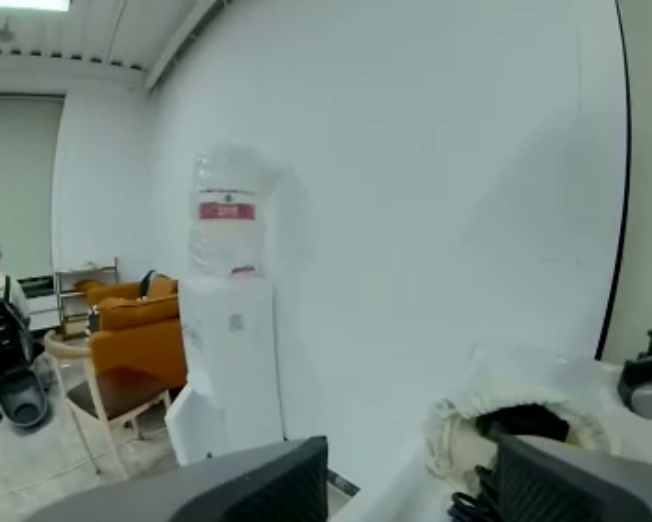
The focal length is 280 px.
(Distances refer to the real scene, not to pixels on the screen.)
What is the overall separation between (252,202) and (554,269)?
102.4cm

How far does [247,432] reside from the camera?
1095mm

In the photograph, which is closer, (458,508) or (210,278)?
(458,508)

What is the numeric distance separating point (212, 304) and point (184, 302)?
0.668 feet

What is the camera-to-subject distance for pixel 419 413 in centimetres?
68.0

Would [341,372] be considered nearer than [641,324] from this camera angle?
No

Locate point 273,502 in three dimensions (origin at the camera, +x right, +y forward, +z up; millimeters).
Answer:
(-18, 59, -60)

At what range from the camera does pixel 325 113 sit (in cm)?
94.3

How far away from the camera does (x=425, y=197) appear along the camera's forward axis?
0.662 meters

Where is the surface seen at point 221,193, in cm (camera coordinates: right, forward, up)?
(-37.8, 104.4, 24.2)

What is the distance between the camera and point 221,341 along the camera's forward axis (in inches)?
40.37

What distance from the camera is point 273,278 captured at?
1173mm

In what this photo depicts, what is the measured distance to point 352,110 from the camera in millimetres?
848

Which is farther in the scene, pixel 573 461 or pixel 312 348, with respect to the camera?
pixel 312 348

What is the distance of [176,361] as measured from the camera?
4.775ft

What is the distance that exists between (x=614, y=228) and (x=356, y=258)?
65.8cm

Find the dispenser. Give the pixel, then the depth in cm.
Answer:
(230, 367), 104.5 cm

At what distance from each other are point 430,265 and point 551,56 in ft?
1.875

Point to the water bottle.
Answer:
[226,191]
